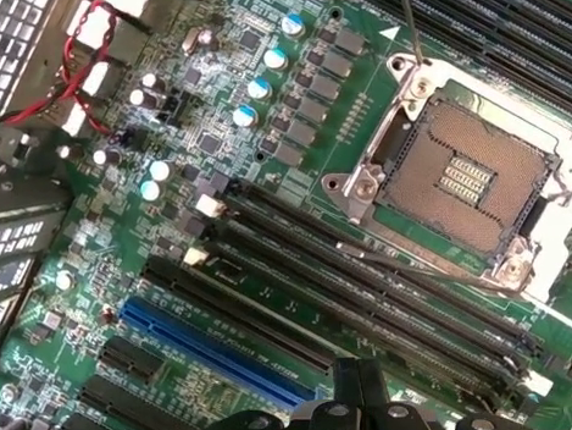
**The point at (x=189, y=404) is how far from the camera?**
About 22 centimeters from the camera.

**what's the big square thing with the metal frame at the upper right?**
it's an empty cpu socket.

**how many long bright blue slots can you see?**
just one

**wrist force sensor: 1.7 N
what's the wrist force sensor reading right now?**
the wrist force sensor reads 1.7 N.

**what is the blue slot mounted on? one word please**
motherboard

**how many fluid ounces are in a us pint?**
16 fluid ounces

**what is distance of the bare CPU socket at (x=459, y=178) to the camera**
20 centimeters from the camera.

